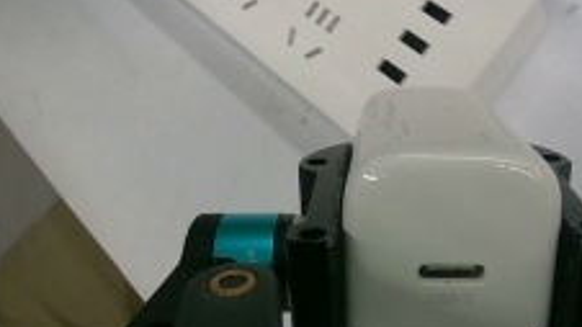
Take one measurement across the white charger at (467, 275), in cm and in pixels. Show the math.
True span: about 3.0 cm
Edge pixels: (348, 275), (552, 275)
Span in the image = 552 - 348 = 204 px
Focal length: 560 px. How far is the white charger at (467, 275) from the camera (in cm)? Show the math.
Distance from the camera = focal length * true span / span in the image = 560 * 3.0 / 204 = 8.2 cm
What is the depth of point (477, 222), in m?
0.079
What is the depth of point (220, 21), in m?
0.250
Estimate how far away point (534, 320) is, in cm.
8.4
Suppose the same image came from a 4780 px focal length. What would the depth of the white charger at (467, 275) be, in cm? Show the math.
Distance from the camera = focal length * true span / span in the image = 4780 * 3.0 / 204 = 70.3 cm
